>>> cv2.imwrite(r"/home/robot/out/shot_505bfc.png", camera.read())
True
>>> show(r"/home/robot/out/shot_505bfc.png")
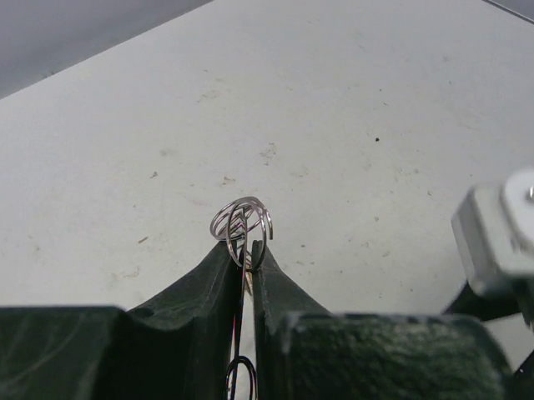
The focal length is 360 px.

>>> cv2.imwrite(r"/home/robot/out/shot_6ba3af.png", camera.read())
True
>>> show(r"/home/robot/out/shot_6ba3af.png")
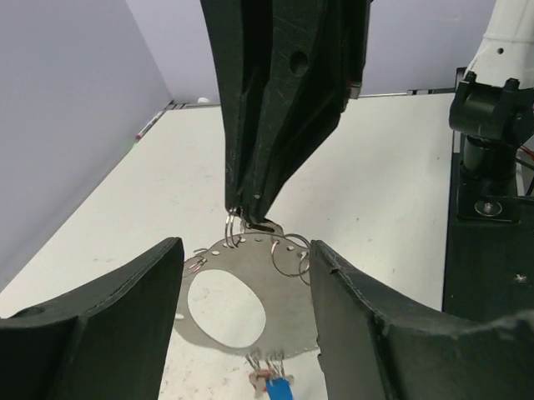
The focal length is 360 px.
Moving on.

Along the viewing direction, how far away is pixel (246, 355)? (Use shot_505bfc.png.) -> About 4.7 centimeters from the camera.
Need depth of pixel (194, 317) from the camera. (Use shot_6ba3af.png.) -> Somewhere near 48.7 centimeters.
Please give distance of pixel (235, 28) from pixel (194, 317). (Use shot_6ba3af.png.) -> 41.7 centimeters or so.
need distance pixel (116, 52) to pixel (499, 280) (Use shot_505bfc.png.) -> It comes to 64.5 centimeters.
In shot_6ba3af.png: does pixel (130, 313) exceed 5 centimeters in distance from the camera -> yes
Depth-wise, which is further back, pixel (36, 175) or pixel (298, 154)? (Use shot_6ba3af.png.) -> Pixel (36, 175) is more distant.
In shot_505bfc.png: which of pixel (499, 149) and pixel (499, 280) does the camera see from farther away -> Pixel (499, 149) sits farther back.
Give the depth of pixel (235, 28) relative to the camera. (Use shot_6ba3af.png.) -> About 15.1 centimeters.
